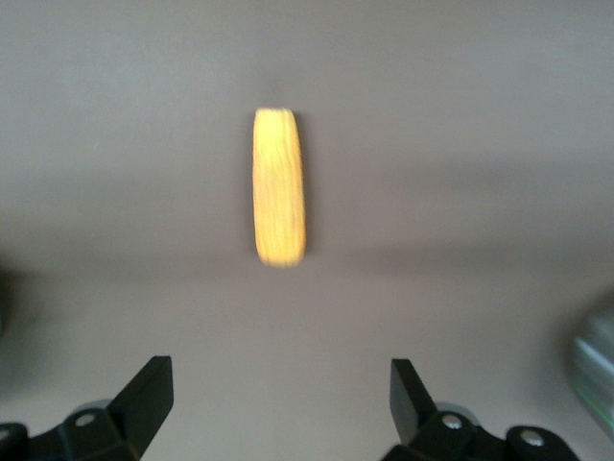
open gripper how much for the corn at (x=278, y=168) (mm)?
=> 48mm
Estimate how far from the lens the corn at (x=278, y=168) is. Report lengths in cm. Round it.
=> 35cm
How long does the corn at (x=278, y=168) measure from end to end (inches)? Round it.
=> 6in
